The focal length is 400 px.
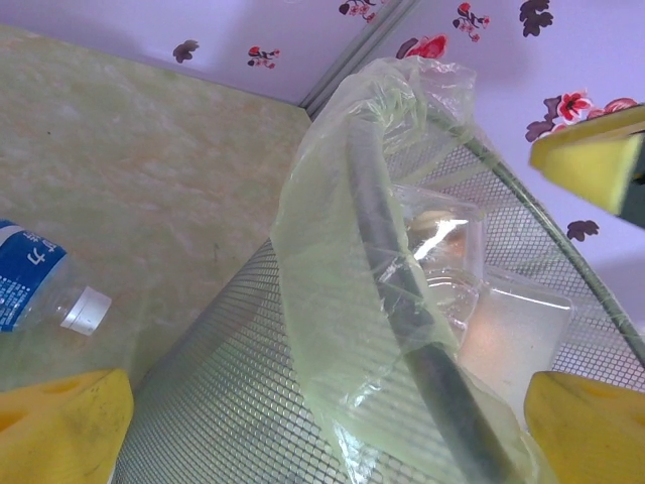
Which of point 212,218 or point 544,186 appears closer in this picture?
point 212,218

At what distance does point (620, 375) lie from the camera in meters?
0.26

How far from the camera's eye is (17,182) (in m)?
0.34

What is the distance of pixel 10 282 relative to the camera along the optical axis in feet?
0.78

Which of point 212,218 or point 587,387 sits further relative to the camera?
point 212,218

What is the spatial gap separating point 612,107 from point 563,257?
0.42 m

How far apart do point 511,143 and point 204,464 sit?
0.63 metres

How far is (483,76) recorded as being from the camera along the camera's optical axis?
0.65 m

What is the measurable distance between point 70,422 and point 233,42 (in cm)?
65.0

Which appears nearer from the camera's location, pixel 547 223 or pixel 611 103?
pixel 547 223

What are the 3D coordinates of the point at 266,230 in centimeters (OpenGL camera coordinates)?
(-7.3, 1.5, -51.9)

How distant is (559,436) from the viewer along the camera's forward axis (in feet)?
0.26

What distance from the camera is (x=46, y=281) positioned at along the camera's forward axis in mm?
253

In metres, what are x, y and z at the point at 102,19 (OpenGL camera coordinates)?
(-0.273, 0.275, -0.486)

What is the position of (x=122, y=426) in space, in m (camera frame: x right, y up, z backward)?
(-0.048, -0.044, -0.094)

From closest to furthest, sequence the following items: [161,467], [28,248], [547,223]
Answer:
1. [161,467]
2. [28,248]
3. [547,223]

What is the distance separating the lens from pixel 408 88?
0.18m

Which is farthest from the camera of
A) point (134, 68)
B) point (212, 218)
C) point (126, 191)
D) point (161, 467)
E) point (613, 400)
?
point (134, 68)

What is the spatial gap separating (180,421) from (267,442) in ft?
0.25

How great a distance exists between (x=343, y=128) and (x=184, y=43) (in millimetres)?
550

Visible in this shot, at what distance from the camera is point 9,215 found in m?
0.32

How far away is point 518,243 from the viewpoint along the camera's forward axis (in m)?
0.29

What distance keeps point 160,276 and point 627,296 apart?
623 mm
